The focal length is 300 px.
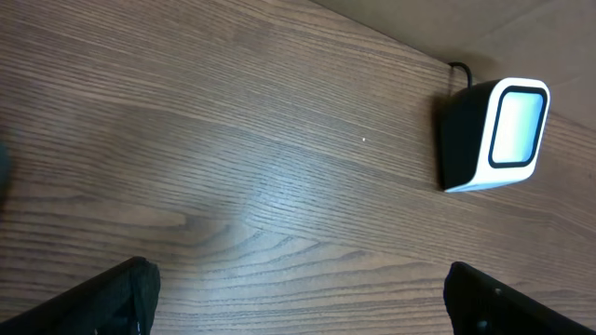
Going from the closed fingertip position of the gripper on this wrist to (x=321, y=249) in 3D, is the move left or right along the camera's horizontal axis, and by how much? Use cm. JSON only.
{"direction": "right", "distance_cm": 2.4}

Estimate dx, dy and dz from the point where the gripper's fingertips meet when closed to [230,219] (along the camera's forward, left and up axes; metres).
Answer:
(0.188, 0.063, -0.014)

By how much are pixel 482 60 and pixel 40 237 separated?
1.639 ft

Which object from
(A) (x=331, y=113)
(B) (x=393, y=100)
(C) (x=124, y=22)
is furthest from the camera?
(B) (x=393, y=100)

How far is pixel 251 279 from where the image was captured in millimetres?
283

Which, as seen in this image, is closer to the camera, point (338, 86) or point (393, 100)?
point (338, 86)

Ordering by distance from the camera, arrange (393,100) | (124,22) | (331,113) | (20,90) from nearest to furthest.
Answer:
(20,90), (124,22), (331,113), (393,100)

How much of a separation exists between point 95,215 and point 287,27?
0.258m

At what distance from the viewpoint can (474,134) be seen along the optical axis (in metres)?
0.315

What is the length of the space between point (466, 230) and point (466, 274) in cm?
34.0

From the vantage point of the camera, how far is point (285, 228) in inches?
11.81

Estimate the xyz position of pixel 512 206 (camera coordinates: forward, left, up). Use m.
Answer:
(0.413, -0.294, -0.052)

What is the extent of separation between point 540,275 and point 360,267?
290 mm

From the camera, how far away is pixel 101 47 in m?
0.261

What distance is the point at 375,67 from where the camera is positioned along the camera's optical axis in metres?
0.359

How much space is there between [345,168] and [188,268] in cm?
18.3

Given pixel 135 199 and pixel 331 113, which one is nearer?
pixel 135 199

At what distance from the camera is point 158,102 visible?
27.3 centimetres

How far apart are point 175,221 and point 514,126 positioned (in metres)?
0.350

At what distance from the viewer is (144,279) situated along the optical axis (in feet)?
0.299

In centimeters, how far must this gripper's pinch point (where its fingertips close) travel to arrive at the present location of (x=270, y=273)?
20.8

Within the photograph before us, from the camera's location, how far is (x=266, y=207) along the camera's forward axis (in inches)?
11.64

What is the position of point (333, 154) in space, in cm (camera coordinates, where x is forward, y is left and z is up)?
(32.7, -3.7, 1.5)

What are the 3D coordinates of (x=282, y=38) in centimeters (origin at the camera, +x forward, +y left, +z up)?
(32.1, 1.8, 13.8)

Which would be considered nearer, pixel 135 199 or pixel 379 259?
pixel 135 199

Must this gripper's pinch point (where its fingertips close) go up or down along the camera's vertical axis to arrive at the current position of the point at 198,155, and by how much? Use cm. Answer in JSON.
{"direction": "up", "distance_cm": 4.5}

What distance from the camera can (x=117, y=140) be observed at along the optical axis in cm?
25.8
